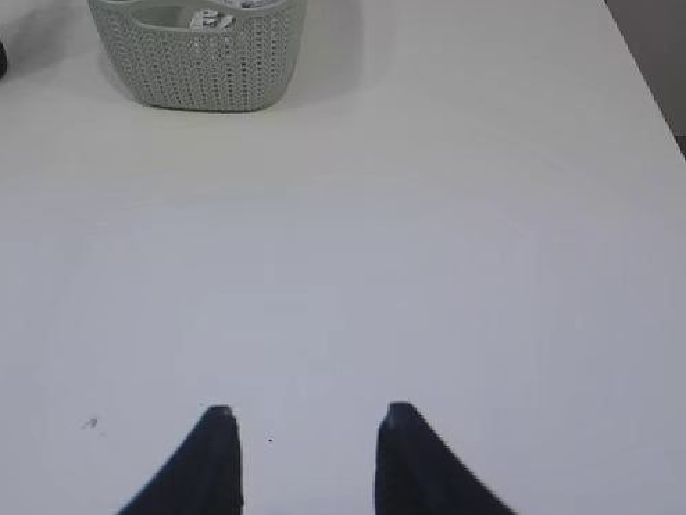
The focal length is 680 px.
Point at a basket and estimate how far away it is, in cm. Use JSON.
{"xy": [199, 52], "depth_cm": 47.0}
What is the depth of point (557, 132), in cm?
51.5
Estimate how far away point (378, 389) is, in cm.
37.6
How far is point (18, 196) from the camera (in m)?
0.47
